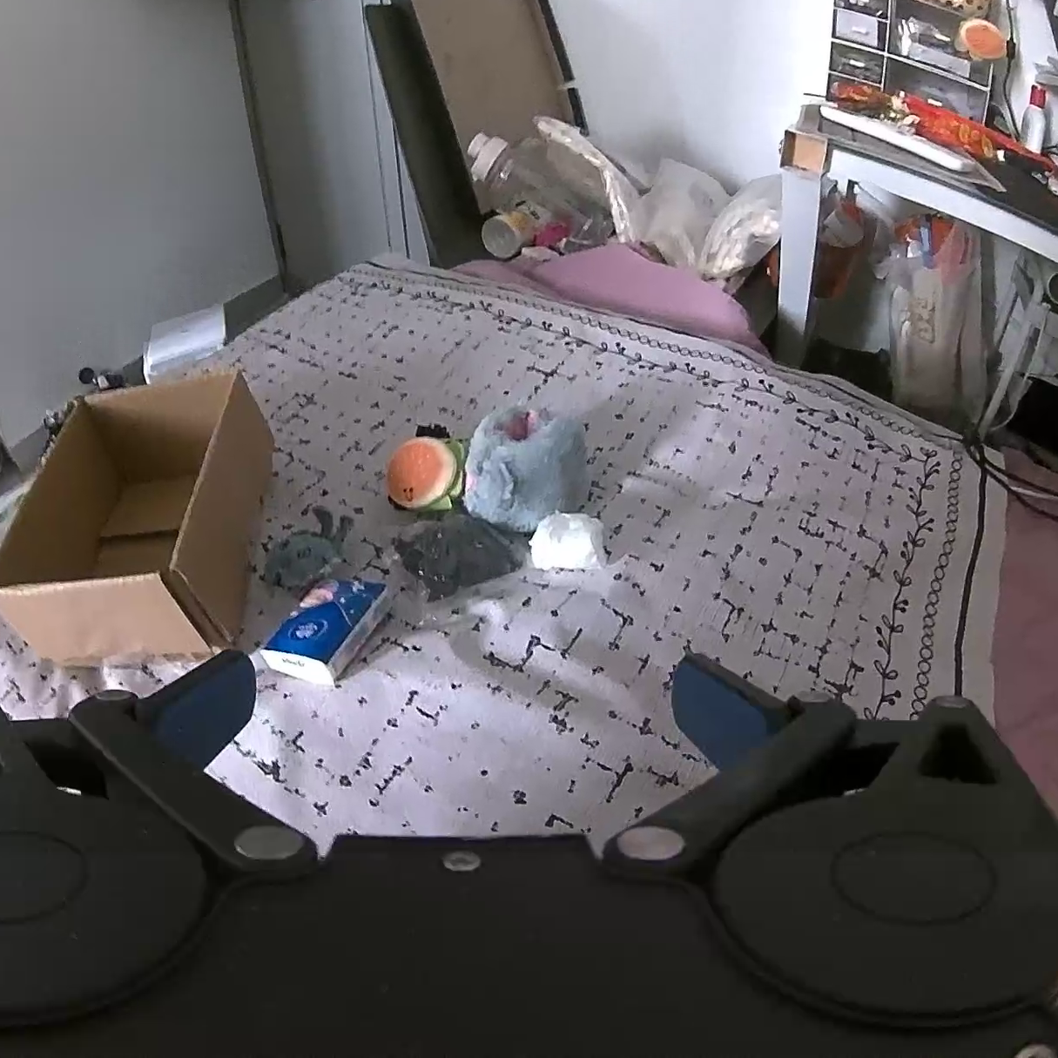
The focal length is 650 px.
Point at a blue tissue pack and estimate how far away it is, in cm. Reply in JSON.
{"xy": [326, 628], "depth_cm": 37.0}
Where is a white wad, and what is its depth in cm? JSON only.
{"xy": [566, 539], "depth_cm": 39.8}
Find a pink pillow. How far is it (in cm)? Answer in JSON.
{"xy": [636, 286], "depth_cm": 69.7}
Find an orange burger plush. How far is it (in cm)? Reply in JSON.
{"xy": [422, 474], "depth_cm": 44.0}
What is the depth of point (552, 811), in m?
0.301
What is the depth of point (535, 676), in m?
0.356
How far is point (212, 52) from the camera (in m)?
1.265
